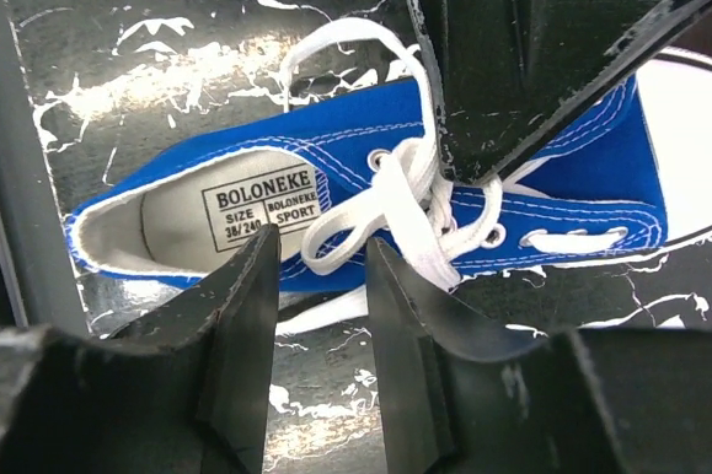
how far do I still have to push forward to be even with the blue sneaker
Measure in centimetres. 2.0 cm
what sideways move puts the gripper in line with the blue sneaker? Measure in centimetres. Right 0.7 cm
